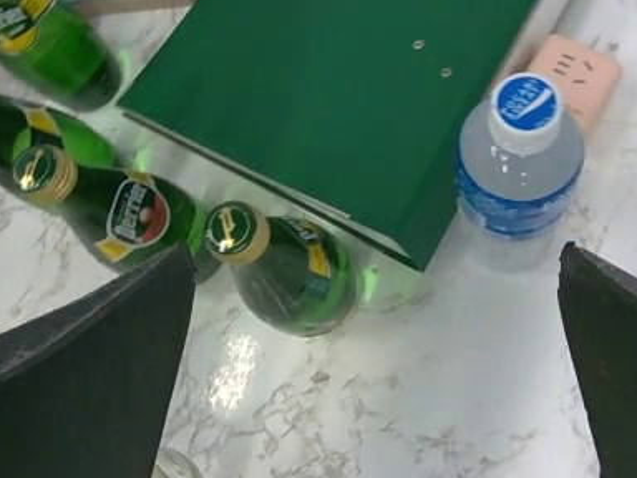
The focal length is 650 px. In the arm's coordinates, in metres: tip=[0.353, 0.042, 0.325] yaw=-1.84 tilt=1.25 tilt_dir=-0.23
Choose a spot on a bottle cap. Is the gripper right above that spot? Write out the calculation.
Bottle cap: pixel (526, 110)
Where the gripper would land: (437, 373)
Offset right in the image ≈ 0.050 m
Offset up in the image ≈ 0.086 m
Image right, in the arm's axes = (cos(yaw), sin(yaw)) = (cos(-1.84), sin(-1.84)) = (-0.266, -0.964)
Image up, in the arm's axes = (-sin(yaw), cos(yaw)) = (0.964, -0.266)
Move = offset right × image right + offset up × image up = 0.050 × (-0.266, -0.964) + 0.086 × (0.964, -0.266) = (0.070, -0.071) m
Target = tip + move = (0.353, 0.042) + (0.070, -0.071) = (0.423, -0.029) m
Distance to move = √(0.070² + (-0.071)²) = 0.100 m
Lined up (within 0.02 m)? 0.100 ≥ 0.02, so no
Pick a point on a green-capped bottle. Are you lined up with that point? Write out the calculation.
Green-capped bottle: pixel (40, 40)
Where the gripper would land: (437, 373)
Offset right in the image ≈ -0.265 m
Offset up in the image ≈ 0.220 m
Image right, in the arm's axes = (cos(yaw), sin(yaw)) = (cos(-1.84), sin(-1.84)) = (-0.266, -0.964)
Image up, in the arm's axes = (-sin(yaw), cos(yaw)) = (0.964, -0.266)
Move = offset right × image right + offset up × image up = -0.265 × (-0.266, -0.964) + 0.220 × (0.964, -0.266) = (0.283, 0.197) m
Target = tip + move = (0.353, 0.042) + (0.283, 0.197) = (0.636, 0.239) m
Distance to move = √(0.283² + 0.197²) = 0.345 m
Lined up (within 0.02 m)? 0.345 ≥ 0.02, so no
